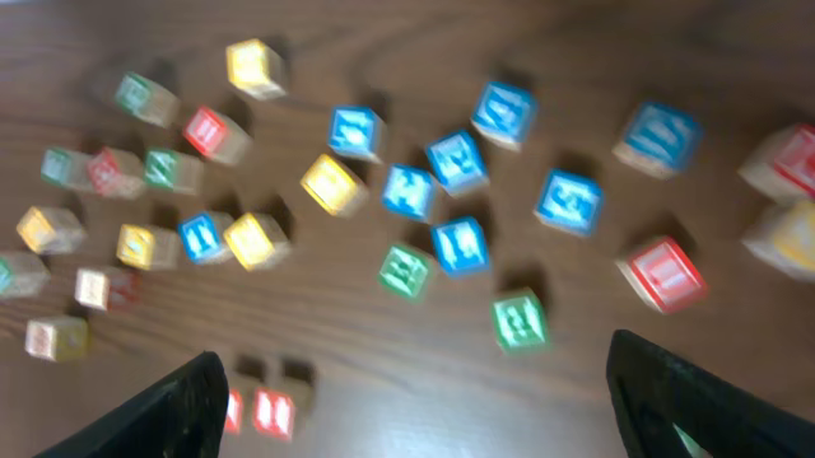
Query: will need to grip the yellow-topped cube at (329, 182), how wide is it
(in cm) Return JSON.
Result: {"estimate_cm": 3.3}
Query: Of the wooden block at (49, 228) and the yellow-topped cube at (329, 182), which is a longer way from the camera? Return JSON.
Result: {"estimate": "wooden block"}
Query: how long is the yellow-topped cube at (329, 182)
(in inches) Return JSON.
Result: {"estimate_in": 1.8}
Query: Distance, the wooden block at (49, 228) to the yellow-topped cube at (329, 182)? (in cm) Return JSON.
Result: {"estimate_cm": 27.4}
